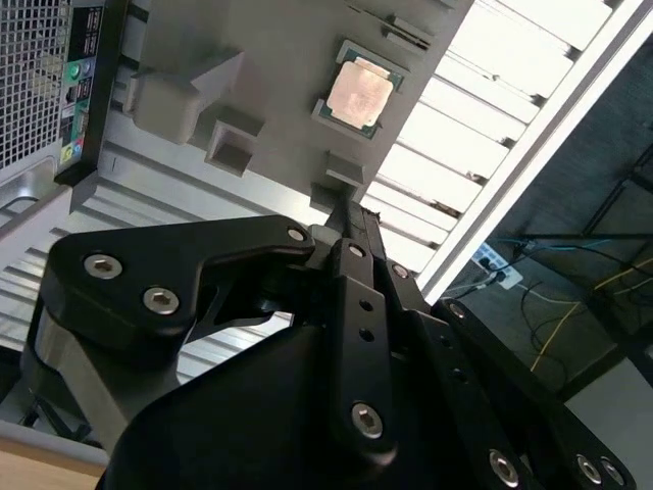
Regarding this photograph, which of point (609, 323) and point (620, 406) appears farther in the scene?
point (620, 406)

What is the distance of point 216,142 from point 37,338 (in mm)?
263

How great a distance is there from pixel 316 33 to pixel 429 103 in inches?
4.23

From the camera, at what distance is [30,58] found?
0.792 feet

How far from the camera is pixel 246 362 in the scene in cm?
7.3

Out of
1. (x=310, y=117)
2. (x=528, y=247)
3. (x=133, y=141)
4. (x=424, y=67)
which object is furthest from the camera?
(x=528, y=247)

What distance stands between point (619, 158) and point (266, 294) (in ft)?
4.655

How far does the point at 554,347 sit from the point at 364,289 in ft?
5.905

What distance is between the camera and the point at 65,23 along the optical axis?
260 millimetres

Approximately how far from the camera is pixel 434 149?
1.174 ft

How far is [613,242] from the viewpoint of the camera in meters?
1.310

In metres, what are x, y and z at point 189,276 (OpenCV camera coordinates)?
(-0.027, 0.007, 0.080)

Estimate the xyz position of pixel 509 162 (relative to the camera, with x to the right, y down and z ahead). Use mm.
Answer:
(165, -72, 359)

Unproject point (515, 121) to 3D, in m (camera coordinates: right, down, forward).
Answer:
(0.163, -0.103, 0.343)

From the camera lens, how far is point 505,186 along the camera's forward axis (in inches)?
14.74

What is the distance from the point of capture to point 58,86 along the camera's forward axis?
0.281m

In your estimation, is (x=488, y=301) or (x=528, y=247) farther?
(x=488, y=301)

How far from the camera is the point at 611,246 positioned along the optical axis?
1321mm

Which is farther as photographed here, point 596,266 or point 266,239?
point 596,266

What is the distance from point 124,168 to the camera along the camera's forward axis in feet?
1.242

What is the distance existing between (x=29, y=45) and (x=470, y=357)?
11.44 inches

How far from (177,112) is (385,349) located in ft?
0.575

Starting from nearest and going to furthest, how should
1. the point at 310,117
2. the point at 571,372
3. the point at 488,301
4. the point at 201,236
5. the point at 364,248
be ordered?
the point at 201,236, the point at 364,248, the point at 310,117, the point at 488,301, the point at 571,372
